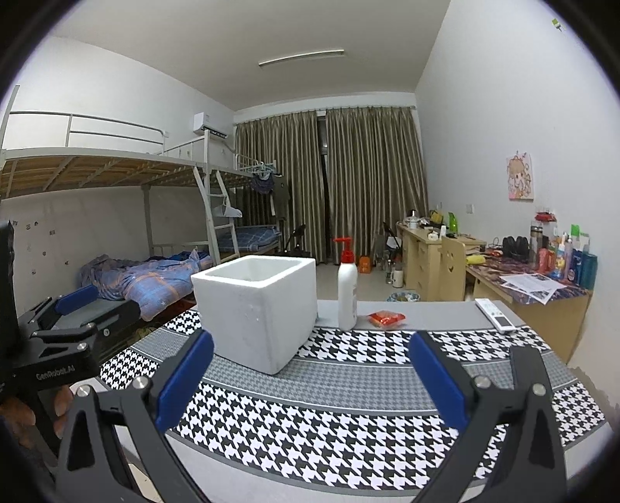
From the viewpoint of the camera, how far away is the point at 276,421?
262 mm

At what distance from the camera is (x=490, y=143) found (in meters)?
1.281

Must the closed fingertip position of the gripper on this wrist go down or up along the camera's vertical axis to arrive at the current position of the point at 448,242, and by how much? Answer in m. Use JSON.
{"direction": "up", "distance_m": 0.152}

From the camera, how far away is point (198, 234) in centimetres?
324.6

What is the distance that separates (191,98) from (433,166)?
12.478ft

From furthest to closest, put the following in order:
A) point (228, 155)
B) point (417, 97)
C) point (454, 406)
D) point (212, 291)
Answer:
point (228, 155) → point (417, 97) → point (212, 291) → point (454, 406)

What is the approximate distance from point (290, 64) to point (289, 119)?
4.044 ft

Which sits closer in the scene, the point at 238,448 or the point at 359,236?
the point at 238,448

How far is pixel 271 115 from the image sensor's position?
12.205ft

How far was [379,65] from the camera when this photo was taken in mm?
2421

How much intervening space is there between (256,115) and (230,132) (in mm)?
593

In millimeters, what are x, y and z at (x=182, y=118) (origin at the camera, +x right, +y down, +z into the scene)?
(-1847, -2096, 2587)

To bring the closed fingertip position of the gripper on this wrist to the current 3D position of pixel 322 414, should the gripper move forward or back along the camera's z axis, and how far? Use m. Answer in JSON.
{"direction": "forward", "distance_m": 0.143}

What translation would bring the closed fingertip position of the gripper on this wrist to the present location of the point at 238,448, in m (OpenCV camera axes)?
(-0.088, 0.186, 0.083)

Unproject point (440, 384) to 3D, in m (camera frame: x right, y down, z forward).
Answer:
(0.051, 0.048, 0.075)

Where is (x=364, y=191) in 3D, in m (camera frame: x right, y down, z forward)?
(0.873, -1.179, 3.705)

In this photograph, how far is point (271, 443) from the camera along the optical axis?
223mm

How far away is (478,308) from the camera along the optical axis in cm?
52.5

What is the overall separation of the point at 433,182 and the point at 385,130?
121.4 centimetres

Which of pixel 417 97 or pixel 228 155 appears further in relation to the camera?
pixel 228 155

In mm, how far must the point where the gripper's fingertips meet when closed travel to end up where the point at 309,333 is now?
361

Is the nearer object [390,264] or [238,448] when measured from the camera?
[238,448]

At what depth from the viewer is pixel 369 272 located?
353.0 cm

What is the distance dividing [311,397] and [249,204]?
4.222 meters

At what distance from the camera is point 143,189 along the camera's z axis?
7.093ft

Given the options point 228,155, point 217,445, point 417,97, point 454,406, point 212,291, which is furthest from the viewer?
point 228,155

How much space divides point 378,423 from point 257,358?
0.698ft
